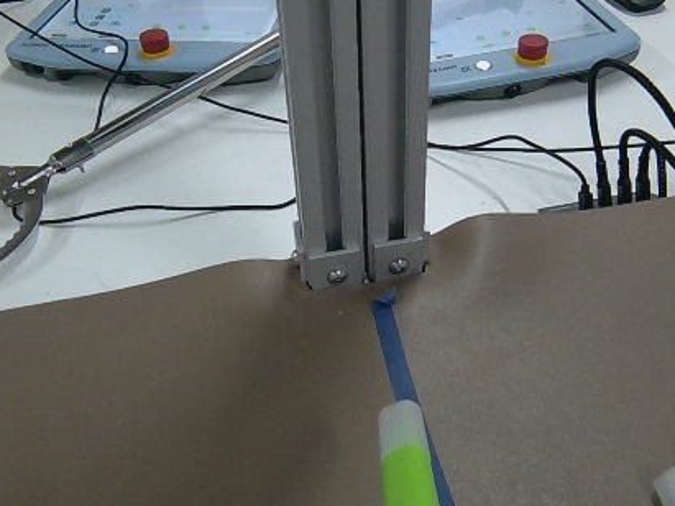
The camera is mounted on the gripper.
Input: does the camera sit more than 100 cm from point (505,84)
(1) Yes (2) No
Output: 2
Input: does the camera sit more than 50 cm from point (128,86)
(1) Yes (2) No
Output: 1
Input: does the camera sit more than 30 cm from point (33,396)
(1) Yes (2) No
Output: 1
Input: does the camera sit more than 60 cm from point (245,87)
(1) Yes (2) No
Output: 1
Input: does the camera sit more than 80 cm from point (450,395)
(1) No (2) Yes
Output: 1
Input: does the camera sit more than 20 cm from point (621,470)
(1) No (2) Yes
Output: 2
